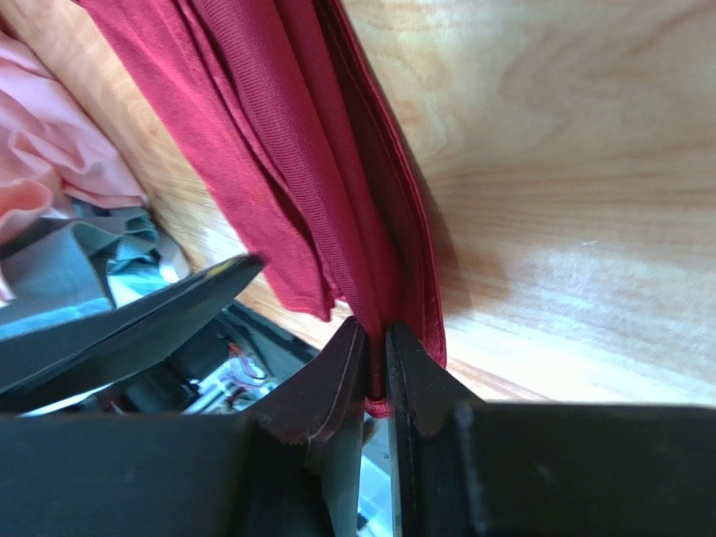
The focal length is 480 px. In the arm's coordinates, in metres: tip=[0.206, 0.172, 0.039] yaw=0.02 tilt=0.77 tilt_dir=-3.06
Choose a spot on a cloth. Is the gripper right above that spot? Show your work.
Cloth: pixel (10, 150)
Spot straight below the gripper: (409, 291)
Error right in the image ≈ -0.420 m
Error up in the image ≈ -0.144 m, ignoring height (the point only appears above the landing spot because of the viewpoint)
Image right, in the arm's axes = (cos(yaw), sin(yaw)) = (cos(0.02), sin(0.02)) = (1.000, 0.020)
Image up, in the arm's axes = (-sin(yaw), cos(yaw)) = (-0.020, 1.000)
Move = error right · image right + error up · image up = -0.420 · (1.000, 0.020) + (-0.144) · (-0.020, 1.000) = (-0.417, -0.152) m
Goal = tip + move = (0.206, 0.172) + (-0.417, -0.152) = (-0.211, 0.020) m
Length of the move = √((-0.417)² + (-0.152)²) = 0.444 m
Lined up (within 0.02 m)? 0.444 ≥ 0.02, so no
